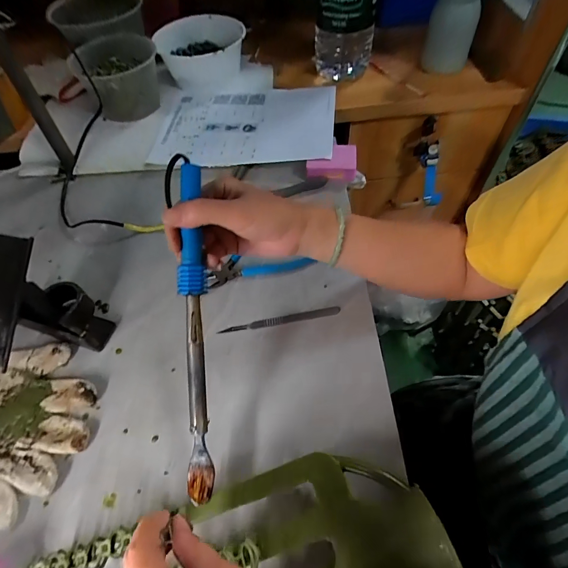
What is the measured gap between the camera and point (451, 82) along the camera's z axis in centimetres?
66.5

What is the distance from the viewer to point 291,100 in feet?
2.20

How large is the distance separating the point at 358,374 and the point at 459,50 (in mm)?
608

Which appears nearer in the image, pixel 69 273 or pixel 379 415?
pixel 379 415

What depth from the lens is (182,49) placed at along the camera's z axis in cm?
80.0

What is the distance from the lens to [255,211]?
31.3cm

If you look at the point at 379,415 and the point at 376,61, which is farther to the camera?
the point at 376,61

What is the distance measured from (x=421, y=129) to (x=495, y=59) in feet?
0.52

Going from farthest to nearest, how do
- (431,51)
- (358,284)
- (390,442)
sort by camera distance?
(431,51) > (358,284) > (390,442)

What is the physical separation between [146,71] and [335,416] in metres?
0.70

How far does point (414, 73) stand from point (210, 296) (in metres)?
0.56

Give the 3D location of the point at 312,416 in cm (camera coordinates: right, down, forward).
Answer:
(2.9, 13.5, 36.6)

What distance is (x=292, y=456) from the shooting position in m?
0.35

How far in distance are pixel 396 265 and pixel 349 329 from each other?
0.292ft

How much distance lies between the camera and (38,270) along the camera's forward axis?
1.670 feet

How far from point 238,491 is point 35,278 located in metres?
0.41

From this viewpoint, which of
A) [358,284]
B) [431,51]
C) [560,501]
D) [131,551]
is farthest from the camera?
[431,51]

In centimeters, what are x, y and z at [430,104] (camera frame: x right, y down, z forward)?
(26.6, -32.6, 65.3)

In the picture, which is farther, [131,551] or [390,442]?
[390,442]

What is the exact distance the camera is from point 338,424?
0.36 metres

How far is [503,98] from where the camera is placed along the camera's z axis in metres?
0.67

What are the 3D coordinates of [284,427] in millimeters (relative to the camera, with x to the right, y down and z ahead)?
(0, 146, 365)

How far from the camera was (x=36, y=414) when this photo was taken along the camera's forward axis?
374 mm
